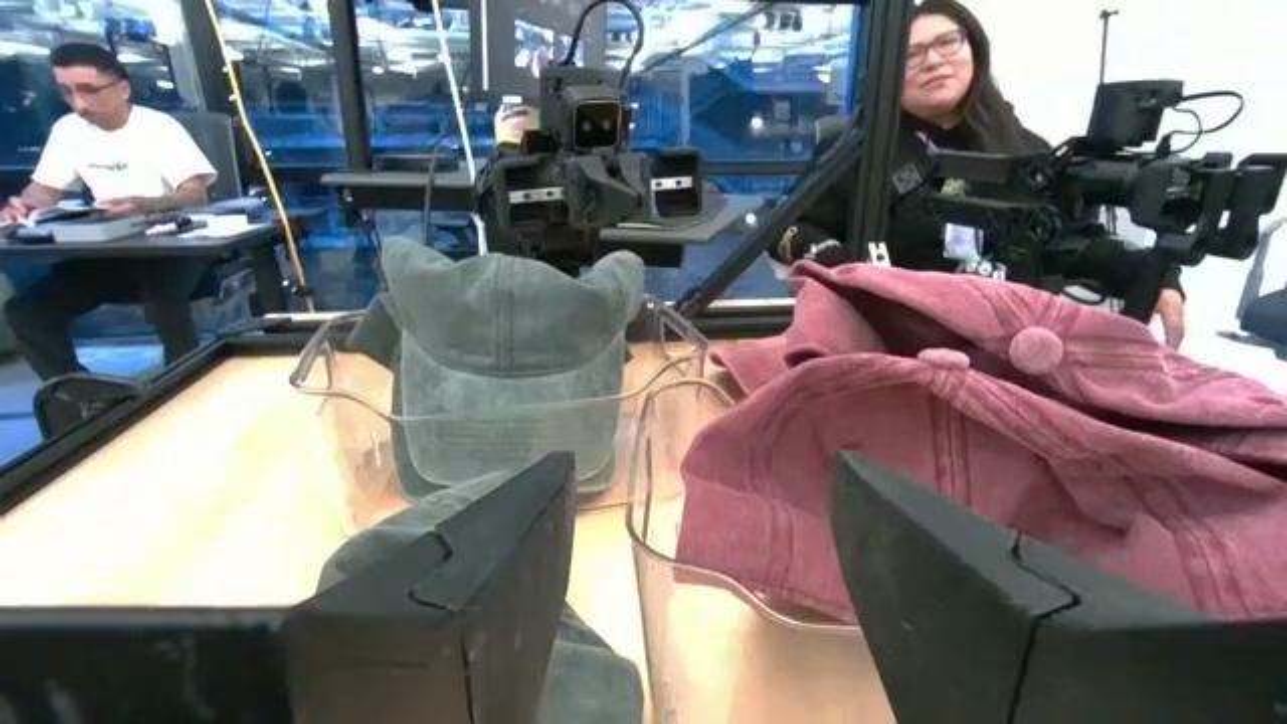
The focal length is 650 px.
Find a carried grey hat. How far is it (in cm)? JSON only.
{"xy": [511, 350], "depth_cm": 42.9}
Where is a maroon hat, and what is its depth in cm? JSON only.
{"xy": [1016, 395], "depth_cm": 22.8}
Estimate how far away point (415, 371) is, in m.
0.440
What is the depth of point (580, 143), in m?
0.559
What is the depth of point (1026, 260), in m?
0.814
